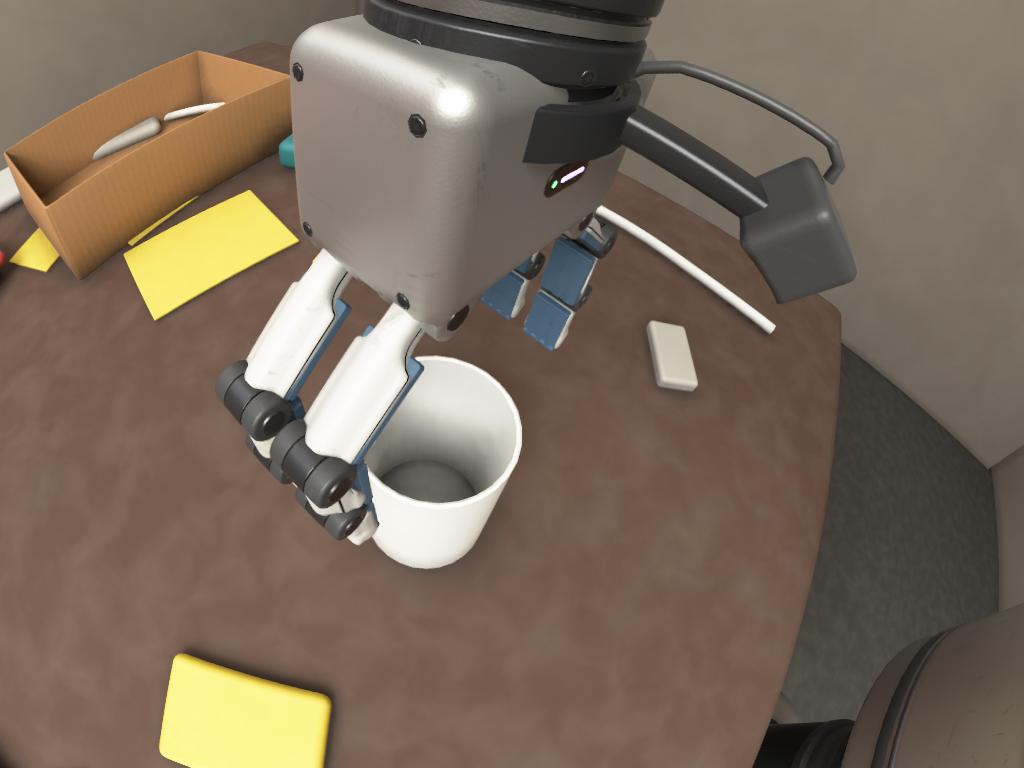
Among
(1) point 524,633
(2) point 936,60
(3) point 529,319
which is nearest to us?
(3) point 529,319

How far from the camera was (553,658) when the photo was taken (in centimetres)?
34.8

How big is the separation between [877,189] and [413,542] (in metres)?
2.038

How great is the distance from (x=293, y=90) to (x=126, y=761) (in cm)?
45.6

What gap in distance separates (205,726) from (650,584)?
1.262 ft

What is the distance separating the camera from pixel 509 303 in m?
0.243

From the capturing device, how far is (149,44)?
1.181m

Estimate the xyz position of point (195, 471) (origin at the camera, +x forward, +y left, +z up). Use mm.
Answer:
(366, 280, -78)

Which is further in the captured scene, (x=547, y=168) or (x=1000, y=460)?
(x=1000, y=460)

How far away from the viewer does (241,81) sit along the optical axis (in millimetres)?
621

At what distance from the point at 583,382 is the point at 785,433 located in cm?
26.8

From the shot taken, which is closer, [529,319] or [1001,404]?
[529,319]

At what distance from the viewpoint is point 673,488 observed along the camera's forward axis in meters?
0.459

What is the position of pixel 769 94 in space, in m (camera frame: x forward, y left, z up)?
(1.433, -0.966, 1.086)

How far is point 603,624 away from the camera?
1.216ft

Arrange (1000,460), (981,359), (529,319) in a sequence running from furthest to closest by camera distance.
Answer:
(1000,460) > (981,359) > (529,319)

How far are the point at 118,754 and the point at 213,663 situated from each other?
0.427 ft

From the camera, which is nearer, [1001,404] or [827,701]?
[827,701]

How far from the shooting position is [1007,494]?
61.03 inches

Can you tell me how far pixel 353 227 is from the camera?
0.098 meters

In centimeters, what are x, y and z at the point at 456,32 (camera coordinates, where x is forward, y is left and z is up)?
(6.8, 0.9, 6.0)

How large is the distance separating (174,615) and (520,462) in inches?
13.15

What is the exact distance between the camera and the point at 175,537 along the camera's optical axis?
0.330m
